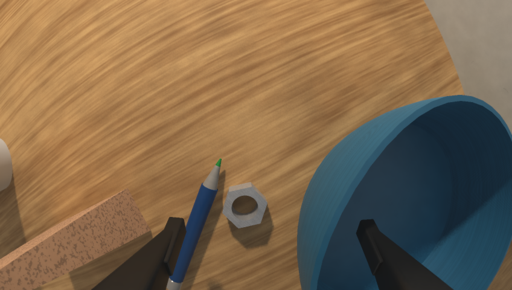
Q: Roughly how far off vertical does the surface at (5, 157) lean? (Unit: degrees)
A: 8 deg
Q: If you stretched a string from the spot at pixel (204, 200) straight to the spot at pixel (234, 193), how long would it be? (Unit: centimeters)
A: 2 cm
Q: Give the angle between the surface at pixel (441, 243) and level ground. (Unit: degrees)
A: 73 deg
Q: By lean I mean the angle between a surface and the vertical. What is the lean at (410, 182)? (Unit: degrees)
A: 90 deg
